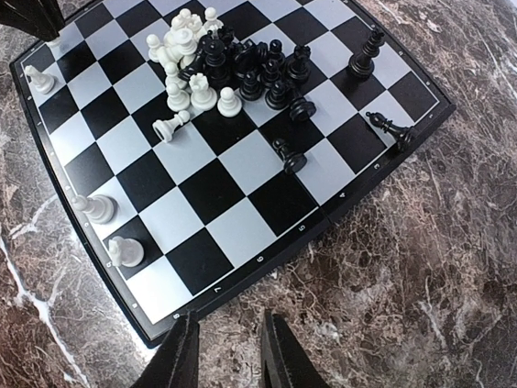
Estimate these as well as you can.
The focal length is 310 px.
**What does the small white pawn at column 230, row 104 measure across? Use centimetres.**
Best guess: 1.5 cm.

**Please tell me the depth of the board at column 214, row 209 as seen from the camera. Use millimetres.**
That's 193 mm.

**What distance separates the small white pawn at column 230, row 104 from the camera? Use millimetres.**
Roughly 199 mm from the viewpoint.

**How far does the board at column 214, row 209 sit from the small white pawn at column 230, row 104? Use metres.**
Around 0.068 m, point to point.

